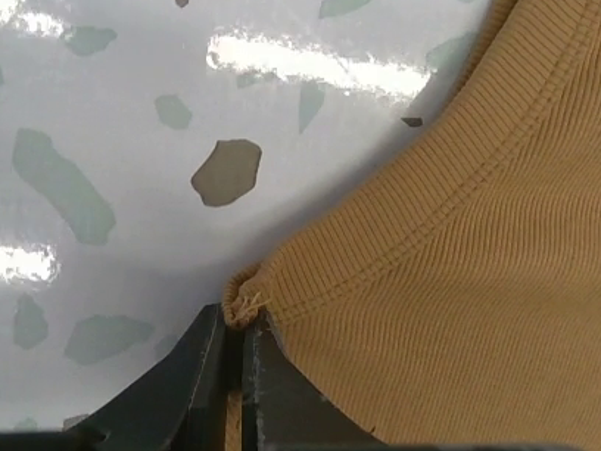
- Camera-to-point (195,44) range?
(A) 20.7 cm (B) 13.0 cm
- (B) 13.0 cm
- what is distance of point (21,291) to the camera
(A) 2.9 cm (B) 13.6 cm (C) 1.3 cm (D) 6.3 cm
- (B) 13.6 cm
- From where this photo was taken, how far away is point (189,114)?
(A) 13.4 cm (B) 8.3 cm
- (A) 13.4 cm
- Along the viewing direction, how far away is point (145,177)?
(A) 6.4 cm (B) 13.6 cm
- (B) 13.6 cm
- Could you estimate how far point (265,189) is from the camera?
(A) 14.4 cm (B) 25.1 cm
- (A) 14.4 cm
- How far is point (170,305) from me, looking through this camera?
(A) 7.8 cm (B) 14.7 cm
- (B) 14.7 cm
- Quick sanity check: point (186,295) more than 30 cm out from the camera?
(A) No (B) Yes
- (A) No
- What's the length of the vector from point (195,44) to point (189,114)?
- 1.6 cm
